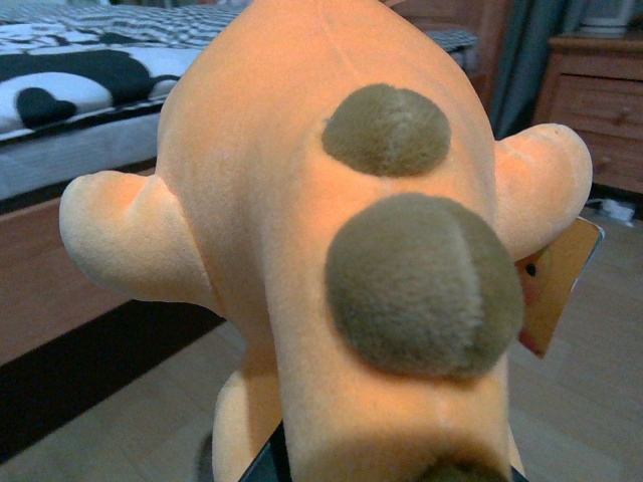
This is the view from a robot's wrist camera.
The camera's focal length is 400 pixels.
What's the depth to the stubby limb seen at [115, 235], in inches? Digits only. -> 4.4
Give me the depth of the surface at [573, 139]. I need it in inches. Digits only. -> 5.5
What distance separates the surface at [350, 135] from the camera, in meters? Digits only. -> 0.059
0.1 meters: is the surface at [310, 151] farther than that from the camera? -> no
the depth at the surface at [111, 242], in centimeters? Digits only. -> 11.2
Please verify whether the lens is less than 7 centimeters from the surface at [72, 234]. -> no
